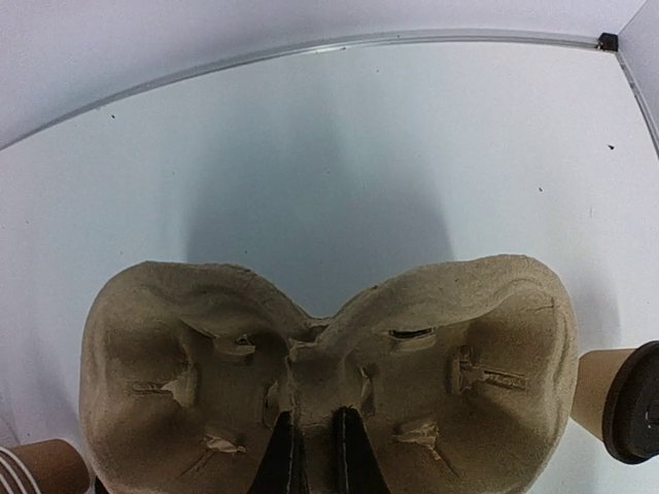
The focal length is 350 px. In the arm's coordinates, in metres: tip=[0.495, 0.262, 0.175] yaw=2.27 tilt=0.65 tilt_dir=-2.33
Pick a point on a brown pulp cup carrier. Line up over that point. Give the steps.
Brown pulp cup carrier: pixel (330, 349)
Spot straight below the gripper: (319, 428)
Offset right in the picture ≈ 0.005 m
Offset up in the picture ≈ 0.025 m
Picture right, in the arm's axes = (cos(yaw), sin(yaw)) = (cos(2.27), sin(2.27)) = (-0.644, 0.765)
Picture up, in the arm's axes = (-sin(yaw), cos(yaw)) = (-0.765, -0.644)
Move = offset right * picture right + offset up * picture up = 0.005 * (-0.644, 0.765) + 0.025 * (-0.765, -0.644) = (-0.022, -0.012) m
New position = tip + move = (0.495, 0.262) + (-0.022, -0.012) = (0.473, 0.250) m
Distance to move = sqrt((-0.022)^2 + (-0.012)^2) = 0.025 m
Already lined up (within 0.02 m)? 0.025 >= 0.02, so no
